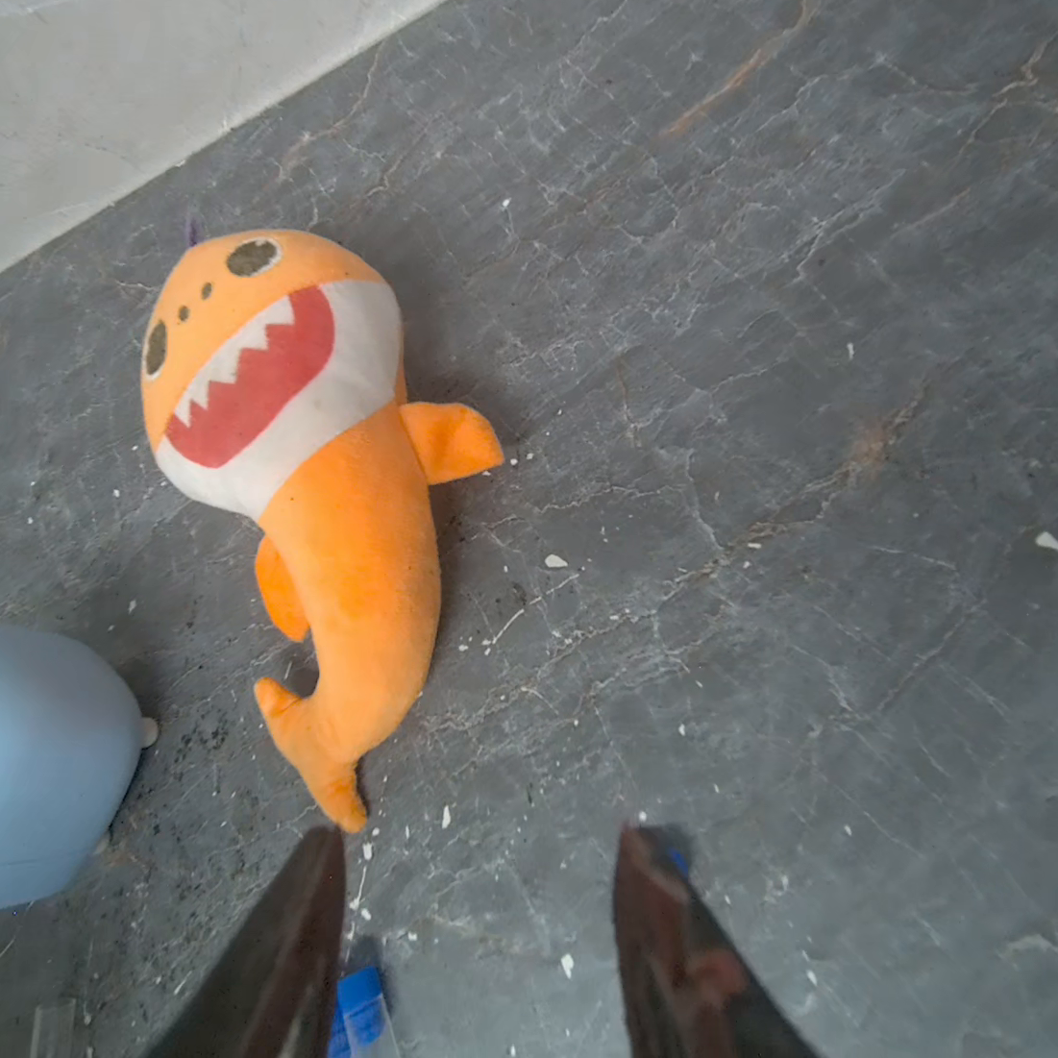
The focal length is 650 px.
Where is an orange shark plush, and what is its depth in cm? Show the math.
Pixel: (284, 430)
Opposite edges: (237, 235), (423, 682)
Size in pixels = √((423 - 237)² + (682 - 235)²) = 484 px
Actual size ≈ 18.1 cm
Distance from the camera = focal length · actual size / size in pixels = 650 · 18.1 / 484 = 24.3 cm
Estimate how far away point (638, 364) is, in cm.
27.5
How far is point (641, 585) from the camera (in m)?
0.247
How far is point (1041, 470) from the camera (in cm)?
21.0
